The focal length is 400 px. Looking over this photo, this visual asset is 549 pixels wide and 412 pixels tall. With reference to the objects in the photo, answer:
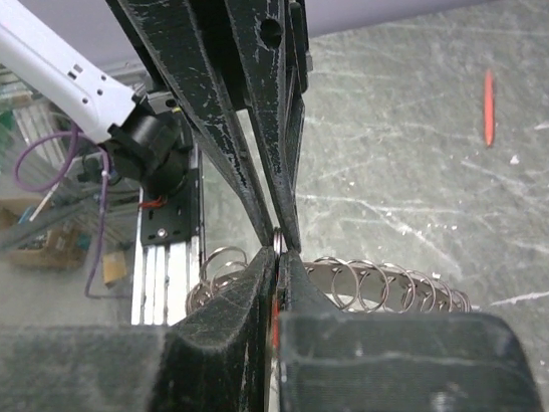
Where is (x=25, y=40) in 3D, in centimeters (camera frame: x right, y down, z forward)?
(-23.9, -15.9, 38.9)

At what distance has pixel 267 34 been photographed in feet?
0.427

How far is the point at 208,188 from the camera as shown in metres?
0.582

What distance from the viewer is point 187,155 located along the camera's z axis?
1.972 feet

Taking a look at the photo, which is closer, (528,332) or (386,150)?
(528,332)

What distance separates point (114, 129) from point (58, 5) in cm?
35.5

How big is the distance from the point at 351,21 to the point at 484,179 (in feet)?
1.281

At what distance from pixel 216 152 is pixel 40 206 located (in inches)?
43.35

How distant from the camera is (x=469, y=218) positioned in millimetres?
490

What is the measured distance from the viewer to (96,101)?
432 mm

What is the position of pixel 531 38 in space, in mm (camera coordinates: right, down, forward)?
(417, -271, 614)

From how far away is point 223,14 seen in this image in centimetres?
13.1

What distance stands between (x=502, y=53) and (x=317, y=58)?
0.297 meters

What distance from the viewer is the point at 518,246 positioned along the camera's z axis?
0.462 m

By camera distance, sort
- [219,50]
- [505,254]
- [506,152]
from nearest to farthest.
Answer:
1. [219,50]
2. [505,254]
3. [506,152]

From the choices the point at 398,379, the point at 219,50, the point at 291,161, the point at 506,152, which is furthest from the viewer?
the point at 506,152

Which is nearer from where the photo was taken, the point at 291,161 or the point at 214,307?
the point at 214,307

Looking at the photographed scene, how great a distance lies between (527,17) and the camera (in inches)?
25.08

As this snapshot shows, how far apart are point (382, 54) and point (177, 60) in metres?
0.597

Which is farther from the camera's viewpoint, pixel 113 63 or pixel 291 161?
pixel 113 63

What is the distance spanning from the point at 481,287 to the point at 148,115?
442mm

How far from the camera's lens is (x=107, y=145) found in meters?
0.461

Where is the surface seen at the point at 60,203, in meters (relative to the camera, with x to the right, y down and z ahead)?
(-0.585, -0.007, 1.106)
